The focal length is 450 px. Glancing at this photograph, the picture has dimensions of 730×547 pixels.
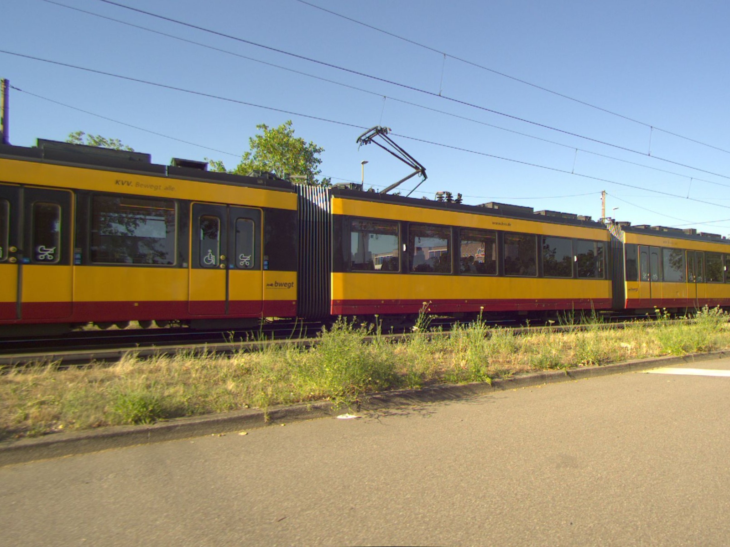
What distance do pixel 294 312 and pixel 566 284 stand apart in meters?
9.72

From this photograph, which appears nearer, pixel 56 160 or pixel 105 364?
pixel 105 364

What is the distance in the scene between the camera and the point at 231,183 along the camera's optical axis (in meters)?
10.2

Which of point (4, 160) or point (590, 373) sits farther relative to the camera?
point (4, 160)

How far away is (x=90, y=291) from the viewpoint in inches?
351

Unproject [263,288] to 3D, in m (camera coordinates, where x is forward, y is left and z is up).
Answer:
(10.40, 2.29, -0.33)

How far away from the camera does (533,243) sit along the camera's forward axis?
15.6 m

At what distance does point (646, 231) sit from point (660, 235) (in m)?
1.04

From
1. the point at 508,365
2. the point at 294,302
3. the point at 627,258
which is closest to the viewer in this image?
the point at 508,365

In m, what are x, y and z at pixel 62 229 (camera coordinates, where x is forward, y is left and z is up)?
(8.77, 5.59, 0.79)

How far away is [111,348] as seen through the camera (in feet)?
31.2

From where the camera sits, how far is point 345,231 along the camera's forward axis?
38.1 ft

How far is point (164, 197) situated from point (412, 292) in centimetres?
636

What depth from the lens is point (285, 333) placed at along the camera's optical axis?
12.6 meters

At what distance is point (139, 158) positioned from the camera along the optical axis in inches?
380

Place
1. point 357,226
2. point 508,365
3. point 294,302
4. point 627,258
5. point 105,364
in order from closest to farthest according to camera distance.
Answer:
point 508,365
point 105,364
point 294,302
point 357,226
point 627,258

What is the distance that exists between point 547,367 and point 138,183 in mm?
8372

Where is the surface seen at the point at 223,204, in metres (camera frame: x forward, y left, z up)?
(10.10, 3.07, 1.46)

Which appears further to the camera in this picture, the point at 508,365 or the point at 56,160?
the point at 56,160

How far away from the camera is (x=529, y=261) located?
14.6 metres

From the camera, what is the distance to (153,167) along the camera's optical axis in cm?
963

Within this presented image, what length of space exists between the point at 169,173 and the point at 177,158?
0.56 metres

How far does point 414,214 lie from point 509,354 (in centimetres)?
601
